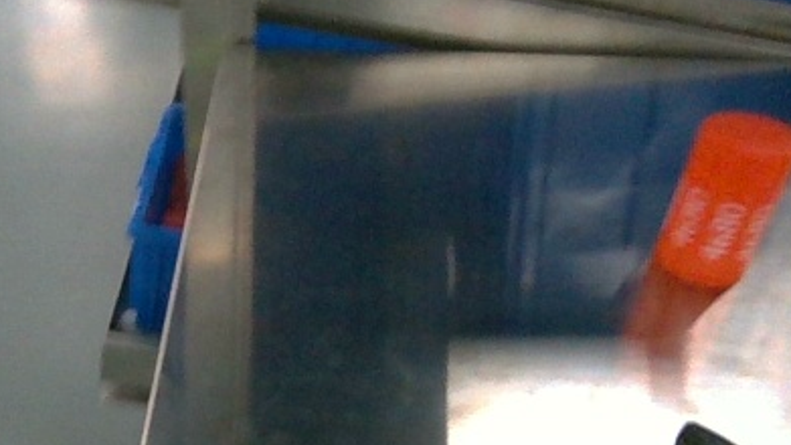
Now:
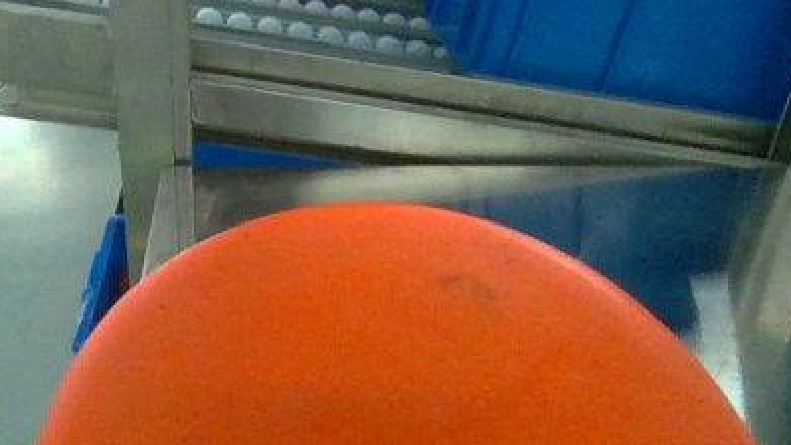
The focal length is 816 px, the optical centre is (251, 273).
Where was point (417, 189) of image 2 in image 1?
[484, 78]
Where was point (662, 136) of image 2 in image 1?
[750, 30]
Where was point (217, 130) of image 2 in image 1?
[281, 9]
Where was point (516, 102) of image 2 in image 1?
out of view
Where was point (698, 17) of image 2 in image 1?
out of view
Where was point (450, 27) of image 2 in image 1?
out of view
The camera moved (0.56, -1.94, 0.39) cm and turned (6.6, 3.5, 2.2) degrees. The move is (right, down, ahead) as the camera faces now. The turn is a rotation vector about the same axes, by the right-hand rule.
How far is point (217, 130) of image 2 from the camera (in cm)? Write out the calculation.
Same point in image 1: (281, 9)
Lens distortion: small
Corrected for the turn = (281, 9) rotated by (-6.6, -3.5, -2.2) degrees = (223, 110)
Parallax in y = 110 − 130 = -20 px
Pixels from centre = 110 − 273 = -163 px
Depth = (focal length × move down − pixels from centre × move ahead) / parallax = (816 × (-1.94) − (-163) × 0.39) / (-20) = (-1583.04 − (-63.57)) / (-20) = -1519.47 / (-20) = 76.0 cm
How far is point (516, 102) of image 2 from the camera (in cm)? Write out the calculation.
Same point in image 1: out of view, so can't triangulate
Estimated depth ≈ 77.2 cm
